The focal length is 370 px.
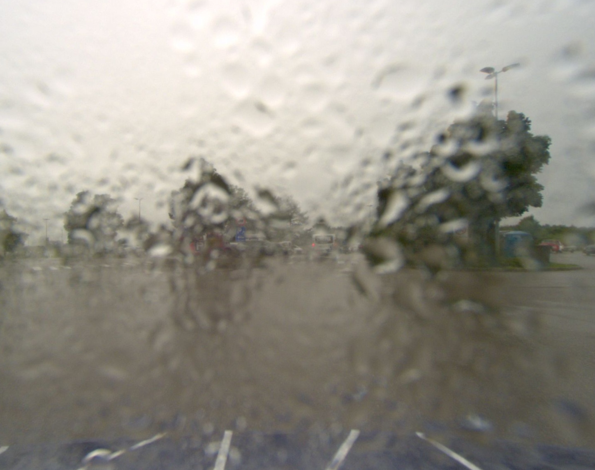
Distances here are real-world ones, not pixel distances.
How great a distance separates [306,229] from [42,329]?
7363cm

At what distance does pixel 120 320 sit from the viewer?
737cm

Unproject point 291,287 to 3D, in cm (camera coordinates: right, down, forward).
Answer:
(-32, 180, 1279)

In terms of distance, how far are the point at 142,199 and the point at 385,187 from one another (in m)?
37.0

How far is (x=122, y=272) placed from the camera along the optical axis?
18.5 meters

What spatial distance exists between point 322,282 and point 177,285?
553 cm

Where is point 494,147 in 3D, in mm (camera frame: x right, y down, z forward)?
(8155, -3710, 18066)

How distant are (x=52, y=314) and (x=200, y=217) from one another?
16.1m

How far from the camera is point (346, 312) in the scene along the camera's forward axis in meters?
8.64

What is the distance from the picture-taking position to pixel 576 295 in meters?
11.3

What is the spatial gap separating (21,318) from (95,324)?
2.21 meters

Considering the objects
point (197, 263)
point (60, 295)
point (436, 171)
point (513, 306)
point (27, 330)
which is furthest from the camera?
point (197, 263)

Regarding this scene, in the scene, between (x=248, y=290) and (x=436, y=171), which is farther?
(x=436, y=171)

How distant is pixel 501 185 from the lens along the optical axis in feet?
57.7

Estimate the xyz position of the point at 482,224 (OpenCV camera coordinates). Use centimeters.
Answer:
(794, -42, 1856)

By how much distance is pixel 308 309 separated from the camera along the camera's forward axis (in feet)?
29.4

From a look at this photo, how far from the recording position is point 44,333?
243 inches

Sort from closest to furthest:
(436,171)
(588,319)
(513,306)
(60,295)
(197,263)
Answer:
1. (588,319)
2. (513,306)
3. (60,295)
4. (436,171)
5. (197,263)

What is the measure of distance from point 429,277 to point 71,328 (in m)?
13.2

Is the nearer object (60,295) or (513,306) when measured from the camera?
(513,306)

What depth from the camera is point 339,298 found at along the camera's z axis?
35.2ft

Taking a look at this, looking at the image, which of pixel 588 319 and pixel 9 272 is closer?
pixel 588 319

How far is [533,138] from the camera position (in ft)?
60.8
